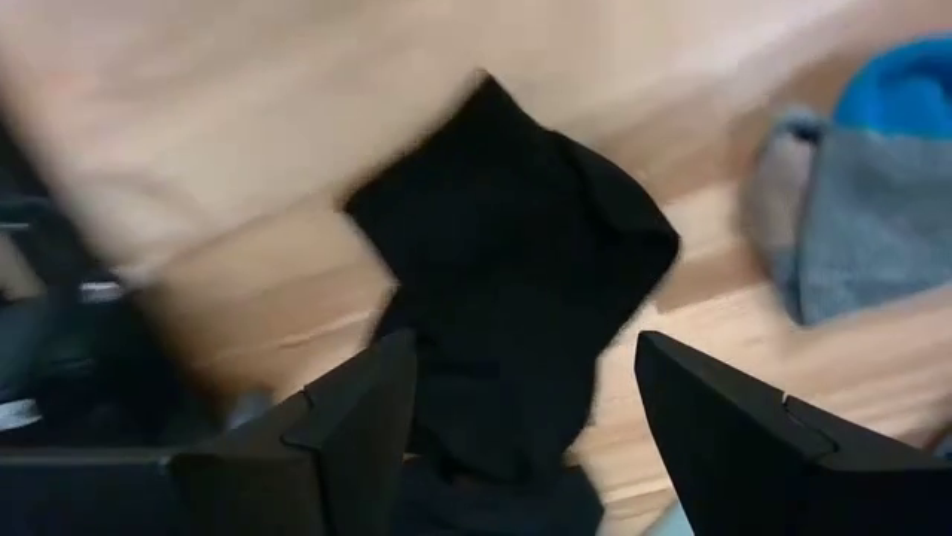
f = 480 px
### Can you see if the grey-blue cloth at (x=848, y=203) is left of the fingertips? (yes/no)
no

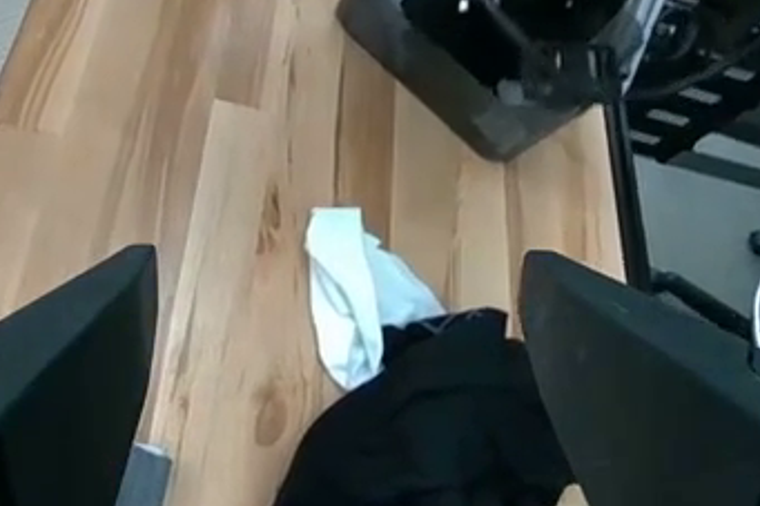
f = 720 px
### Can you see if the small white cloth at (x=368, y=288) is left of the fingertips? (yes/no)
no

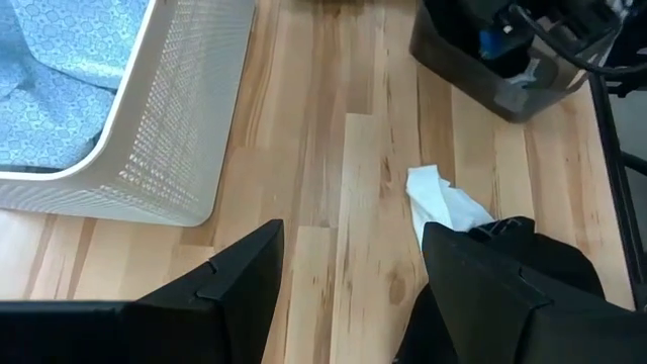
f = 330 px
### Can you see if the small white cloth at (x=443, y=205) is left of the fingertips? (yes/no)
no

